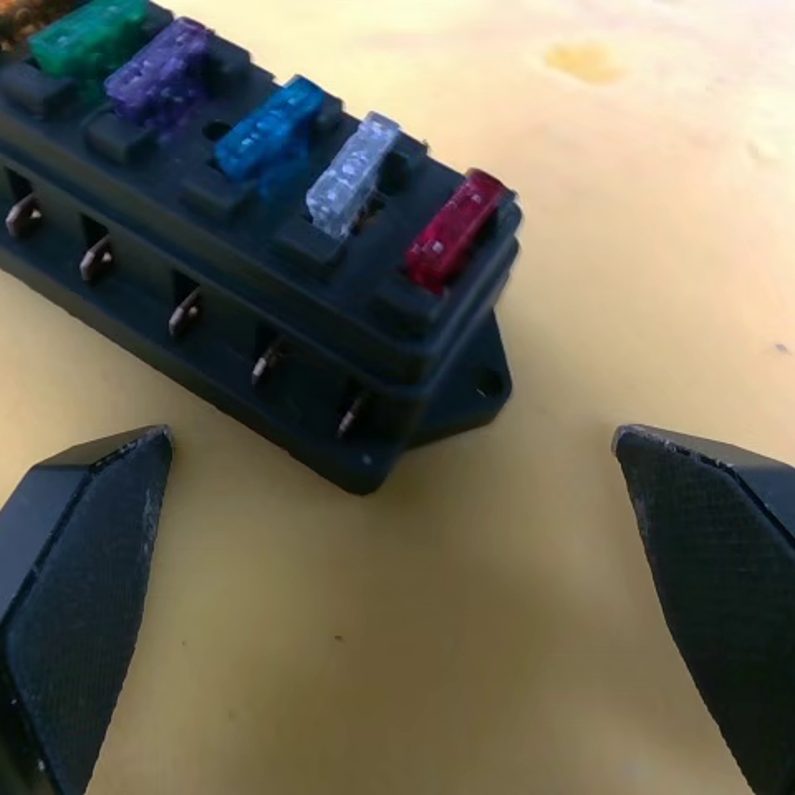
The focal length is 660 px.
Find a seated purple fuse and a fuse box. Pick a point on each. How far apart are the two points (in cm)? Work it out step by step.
Seated purple fuse: pixel (156, 90), depth ≈ 9.0 cm
Fuse box: pixel (277, 247), depth ≈ 8.5 cm
Offset across the image ≈ 2.9 cm
Depth offset = 9.0 - 8.5 = 0.5 cm
Total distance = √(offset across the image² + depth offset²) = √(2.9² + 0.5²) = 2.9 cm
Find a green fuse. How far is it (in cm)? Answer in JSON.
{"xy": [90, 42], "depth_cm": 9.3}
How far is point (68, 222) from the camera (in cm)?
10.1
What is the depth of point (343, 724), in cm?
8.5
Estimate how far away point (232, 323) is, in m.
0.10
